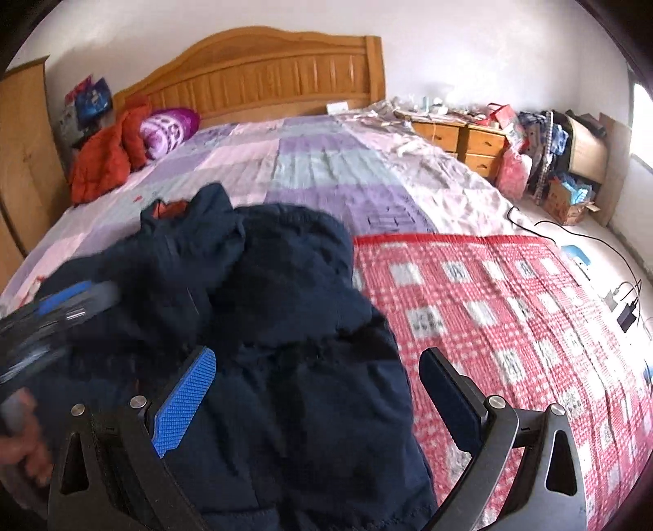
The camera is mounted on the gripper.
Q1. Could you estimate how far the red check blanket near (x=510, y=319) is from the camera? (Unit: centimeters) Digits only.
A1. 24.6

Q2. Is the spot at pixel (x=402, y=436) nearer to the point the photo was taken from than the bed near (x=327, y=172)?
A2. Yes

Q3. At what distance from the camera does the spot at pixel (x=388, y=254) appear? (Unit: centimeters) Digits only.
A3. 34.8

Q4. Does the camera see the spot at pixel (x=425, y=233) at a greater distance than the spot at pixel (x=338, y=157)?
A4. No

Q5. Say which is nearer to the lens: the spot at pixel (x=490, y=363) or the spot at pixel (x=309, y=223).
A5. spot at pixel (x=490, y=363)

Q6. Is the gap between the camera and the spot at pixel (x=335, y=219) smaller than 15 centimeters?
A6. No

